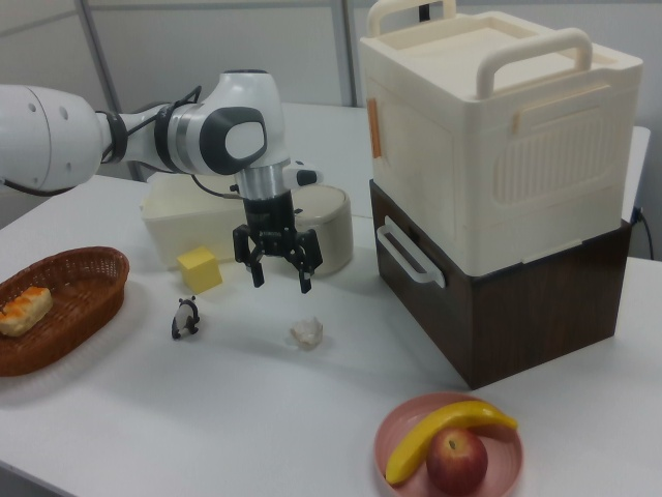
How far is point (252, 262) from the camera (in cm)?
101.1
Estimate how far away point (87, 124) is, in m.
0.648
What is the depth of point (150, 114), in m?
0.857
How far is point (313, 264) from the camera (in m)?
0.955
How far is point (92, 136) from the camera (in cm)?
65.3
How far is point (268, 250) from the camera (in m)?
0.986
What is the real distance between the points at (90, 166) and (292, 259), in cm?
37.4
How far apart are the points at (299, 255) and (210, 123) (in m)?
0.266
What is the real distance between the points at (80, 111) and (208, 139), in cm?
18.4
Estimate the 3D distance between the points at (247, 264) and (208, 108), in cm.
29.1
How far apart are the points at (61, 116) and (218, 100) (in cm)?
24.2
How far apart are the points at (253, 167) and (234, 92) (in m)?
0.110
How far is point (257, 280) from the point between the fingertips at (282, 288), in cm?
4.6
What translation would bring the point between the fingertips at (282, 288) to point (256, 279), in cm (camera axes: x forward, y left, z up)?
0.6, 4.4, 1.5
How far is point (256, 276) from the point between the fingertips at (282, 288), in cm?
4.8
